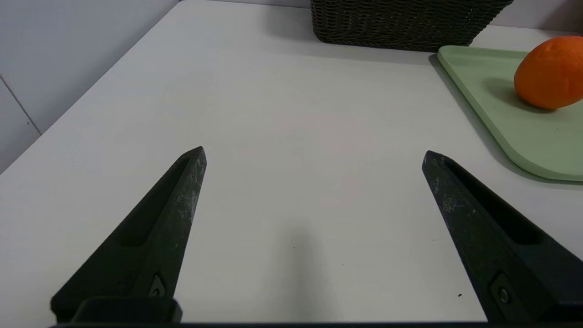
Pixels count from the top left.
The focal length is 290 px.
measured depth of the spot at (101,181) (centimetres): 22.7
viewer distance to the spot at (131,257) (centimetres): 7.0
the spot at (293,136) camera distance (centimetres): 27.9
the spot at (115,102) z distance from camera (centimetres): 30.3
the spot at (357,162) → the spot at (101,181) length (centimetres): 21.0
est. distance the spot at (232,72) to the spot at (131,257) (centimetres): 32.3
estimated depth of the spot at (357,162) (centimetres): 26.0
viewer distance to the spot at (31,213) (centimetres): 20.3
